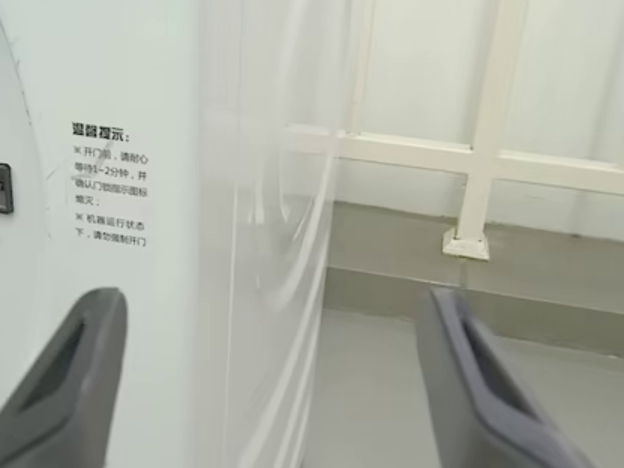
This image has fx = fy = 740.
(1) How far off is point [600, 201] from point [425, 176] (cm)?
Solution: 29 cm.
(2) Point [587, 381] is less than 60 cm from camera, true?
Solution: No.
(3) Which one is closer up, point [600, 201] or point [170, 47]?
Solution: Point [170, 47].
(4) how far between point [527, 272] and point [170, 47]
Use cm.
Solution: 100 cm.
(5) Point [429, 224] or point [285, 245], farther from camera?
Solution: Point [429, 224].
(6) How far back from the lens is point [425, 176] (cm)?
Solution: 118 cm.
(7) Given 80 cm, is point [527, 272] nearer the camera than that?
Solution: No.
